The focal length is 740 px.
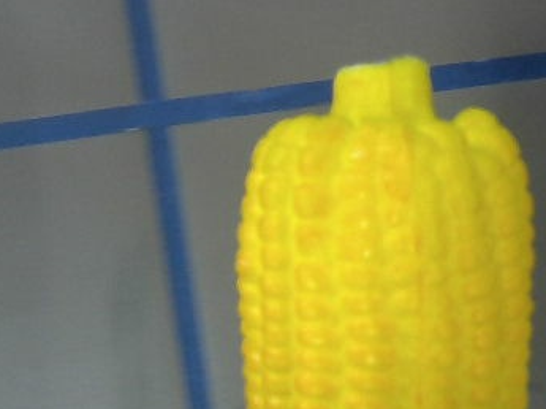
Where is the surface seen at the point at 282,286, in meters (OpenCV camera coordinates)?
(0.002, 0.014, 0.123)

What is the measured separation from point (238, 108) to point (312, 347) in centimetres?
18.0

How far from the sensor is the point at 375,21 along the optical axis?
0.284 metres

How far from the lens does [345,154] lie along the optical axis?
12.0cm

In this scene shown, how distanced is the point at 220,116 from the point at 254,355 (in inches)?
6.68

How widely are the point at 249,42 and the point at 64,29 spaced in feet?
0.235

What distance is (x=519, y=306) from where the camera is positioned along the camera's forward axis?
0.395ft

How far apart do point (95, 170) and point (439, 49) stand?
0.461 ft

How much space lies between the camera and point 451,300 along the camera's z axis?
0.115 meters

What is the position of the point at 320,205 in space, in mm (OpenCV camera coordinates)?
(8, 0, 119)

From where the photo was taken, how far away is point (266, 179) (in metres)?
0.128

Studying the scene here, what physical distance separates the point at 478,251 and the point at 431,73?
17.7 cm

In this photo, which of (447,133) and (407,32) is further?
(407,32)

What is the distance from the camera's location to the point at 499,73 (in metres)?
0.280

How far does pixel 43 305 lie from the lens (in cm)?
29.2

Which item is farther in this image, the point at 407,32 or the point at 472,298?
the point at 407,32

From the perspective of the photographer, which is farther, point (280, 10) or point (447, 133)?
point (280, 10)

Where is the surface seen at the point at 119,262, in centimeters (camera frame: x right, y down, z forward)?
(-6.0, 2.3, 29.1)

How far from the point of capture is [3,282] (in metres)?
0.294

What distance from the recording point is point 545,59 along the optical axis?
279 millimetres

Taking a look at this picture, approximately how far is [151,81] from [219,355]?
0.110 m
